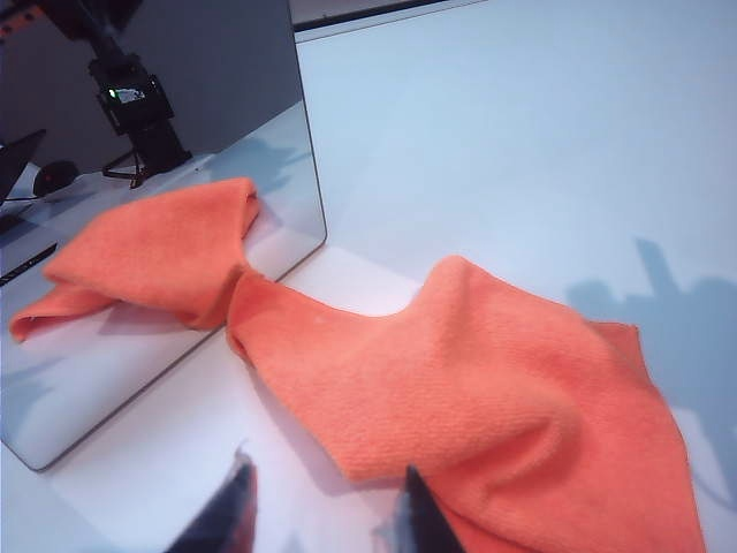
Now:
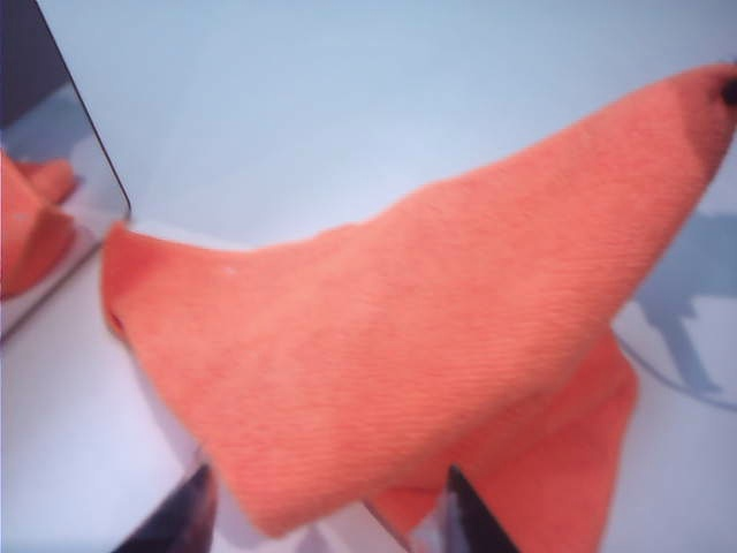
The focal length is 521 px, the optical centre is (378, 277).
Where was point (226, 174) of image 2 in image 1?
[394, 217]
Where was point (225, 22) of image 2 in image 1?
[407, 95]
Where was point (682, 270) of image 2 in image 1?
out of view
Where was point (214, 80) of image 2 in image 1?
[394, 142]
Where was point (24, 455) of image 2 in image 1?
[243, 393]
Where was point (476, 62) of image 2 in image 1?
[618, 143]
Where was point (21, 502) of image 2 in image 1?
[238, 424]
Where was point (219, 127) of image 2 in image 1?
[393, 180]
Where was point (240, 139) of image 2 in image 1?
[407, 191]
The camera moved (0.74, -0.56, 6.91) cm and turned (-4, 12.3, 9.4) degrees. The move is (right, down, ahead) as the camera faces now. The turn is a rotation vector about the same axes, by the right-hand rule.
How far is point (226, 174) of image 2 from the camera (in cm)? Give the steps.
In image 1: (394, 217)
Lens distortion: small
Corrected for the turn = (394, 217) rotated by (4, -12.3, -9.4) degrees = (268, 186)
Shift in x = 268 - 226 = 42 px
Pixels from centre = 268 - 378 = -110 px
Depth = (focal length * move right - pixels from centre * move ahead) / shift = (521 * 0.74 - (-110) * 6.91) / 42 = (385.54 - (-760.1)) / 42 = 1145.64 / 42 = 27.3 cm
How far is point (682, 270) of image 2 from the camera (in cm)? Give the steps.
In image 1: out of view, so can't triangulate
Estimated depth ~ 33.6 cm
